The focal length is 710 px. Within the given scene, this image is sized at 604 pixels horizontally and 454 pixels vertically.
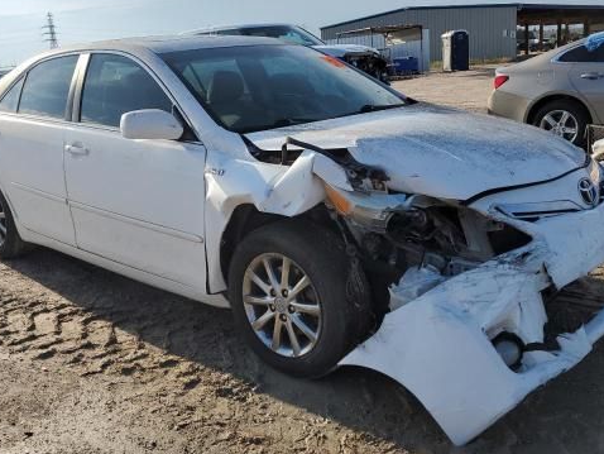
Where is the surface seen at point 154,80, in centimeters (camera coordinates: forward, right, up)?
(410, -85, 85)

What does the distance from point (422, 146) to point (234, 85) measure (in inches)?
50.8

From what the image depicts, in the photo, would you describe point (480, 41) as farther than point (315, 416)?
Yes

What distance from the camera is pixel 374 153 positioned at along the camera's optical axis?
10.9 feet

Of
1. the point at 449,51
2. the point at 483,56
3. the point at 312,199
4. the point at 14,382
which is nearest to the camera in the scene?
the point at 312,199

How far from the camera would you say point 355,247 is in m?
3.31

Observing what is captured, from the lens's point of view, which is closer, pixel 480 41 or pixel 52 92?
pixel 52 92

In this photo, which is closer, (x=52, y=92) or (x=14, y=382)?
(x=14, y=382)

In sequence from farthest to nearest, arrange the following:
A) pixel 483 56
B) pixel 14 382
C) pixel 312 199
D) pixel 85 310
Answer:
pixel 483 56 → pixel 85 310 → pixel 14 382 → pixel 312 199

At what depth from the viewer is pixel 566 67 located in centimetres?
836

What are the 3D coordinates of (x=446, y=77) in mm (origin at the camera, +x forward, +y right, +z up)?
(28589, 5779, 5962)

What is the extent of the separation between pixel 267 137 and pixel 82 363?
5.32 ft

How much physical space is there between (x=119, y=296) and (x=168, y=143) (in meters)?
1.44

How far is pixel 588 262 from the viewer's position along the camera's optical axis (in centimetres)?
324

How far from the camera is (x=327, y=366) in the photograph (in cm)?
337

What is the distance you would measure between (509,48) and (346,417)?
4377 cm

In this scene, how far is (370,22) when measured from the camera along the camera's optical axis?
4771 centimetres

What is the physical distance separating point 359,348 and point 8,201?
3364mm

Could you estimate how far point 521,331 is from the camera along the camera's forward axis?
295cm

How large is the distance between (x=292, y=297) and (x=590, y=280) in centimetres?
174

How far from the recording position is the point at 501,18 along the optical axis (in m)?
43.5

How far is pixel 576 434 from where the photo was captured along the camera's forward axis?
304 centimetres

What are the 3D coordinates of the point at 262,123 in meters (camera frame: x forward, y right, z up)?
(3.93, -0.22, 0.57)
